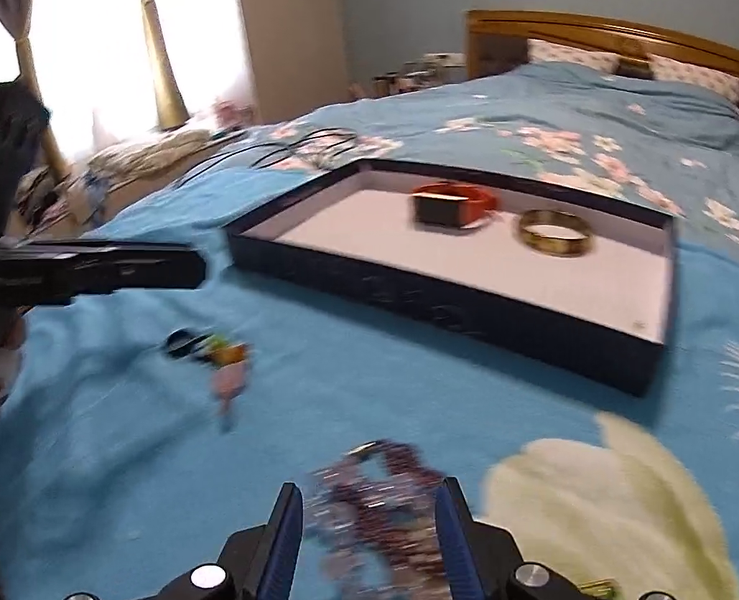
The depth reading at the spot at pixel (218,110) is 2481 millimeters.
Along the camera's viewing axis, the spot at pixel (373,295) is 253 millimeters out.
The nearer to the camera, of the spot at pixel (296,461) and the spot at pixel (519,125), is the spot at pixel (296,461).
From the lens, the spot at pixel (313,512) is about 150 millimeters away.
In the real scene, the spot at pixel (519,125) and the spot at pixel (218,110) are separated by 2234 millimeters, point to point.
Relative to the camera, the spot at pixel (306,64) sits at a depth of 2536 millimeters.
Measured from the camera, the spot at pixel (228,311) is 275 millimeters away.
